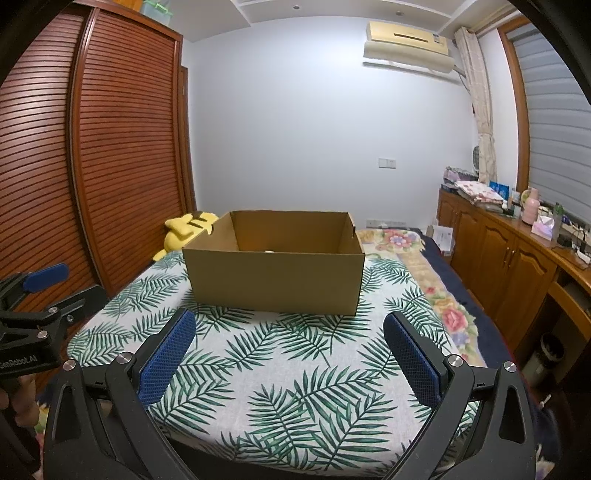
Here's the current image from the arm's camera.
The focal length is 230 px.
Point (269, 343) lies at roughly 330 mm from the camera.
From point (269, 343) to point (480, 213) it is 1722 mm.
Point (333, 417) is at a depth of 208 mm.
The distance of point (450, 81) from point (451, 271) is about 1995 mm.
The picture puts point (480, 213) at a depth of 1218 mm.
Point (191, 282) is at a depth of 396 mm.
